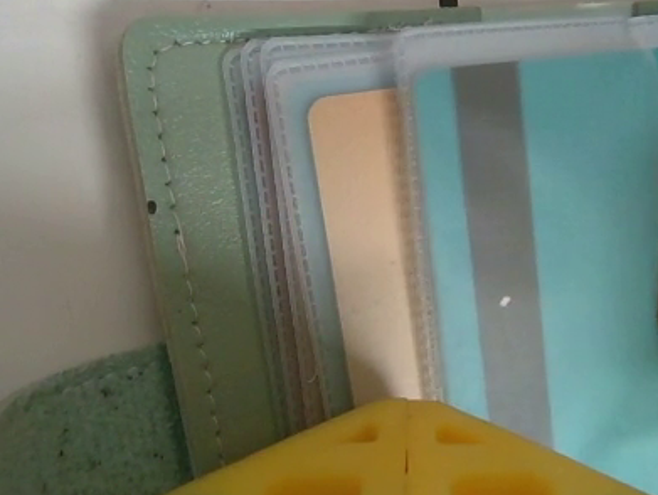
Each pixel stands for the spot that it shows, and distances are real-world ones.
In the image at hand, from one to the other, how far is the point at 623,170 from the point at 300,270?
0.216 feet

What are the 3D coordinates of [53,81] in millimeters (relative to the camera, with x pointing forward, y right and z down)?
(82, -33, -20)

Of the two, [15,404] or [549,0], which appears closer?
[15,404]

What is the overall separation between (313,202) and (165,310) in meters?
0.023

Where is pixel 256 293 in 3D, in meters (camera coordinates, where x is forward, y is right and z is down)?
(0.089, -0.009, 0.006)

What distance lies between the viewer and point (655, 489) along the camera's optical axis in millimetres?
128

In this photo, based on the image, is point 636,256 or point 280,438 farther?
point 636,256

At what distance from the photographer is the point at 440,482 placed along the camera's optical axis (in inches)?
2.79

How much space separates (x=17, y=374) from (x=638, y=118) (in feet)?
0.354

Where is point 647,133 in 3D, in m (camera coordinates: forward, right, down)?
(0.120, 0.061, -0.021)

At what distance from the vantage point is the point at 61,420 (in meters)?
0.084

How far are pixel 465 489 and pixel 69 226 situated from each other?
55 millimetres

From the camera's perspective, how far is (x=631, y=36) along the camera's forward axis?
0.118 metres

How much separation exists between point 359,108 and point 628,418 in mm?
78

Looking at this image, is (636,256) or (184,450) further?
(636,256)

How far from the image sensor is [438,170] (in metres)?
0.097

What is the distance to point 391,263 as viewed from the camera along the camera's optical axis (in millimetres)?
94

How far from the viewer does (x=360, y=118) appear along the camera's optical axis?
0.298ft

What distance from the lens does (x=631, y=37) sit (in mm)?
118

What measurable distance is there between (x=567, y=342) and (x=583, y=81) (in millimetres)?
45

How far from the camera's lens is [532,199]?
106 mm
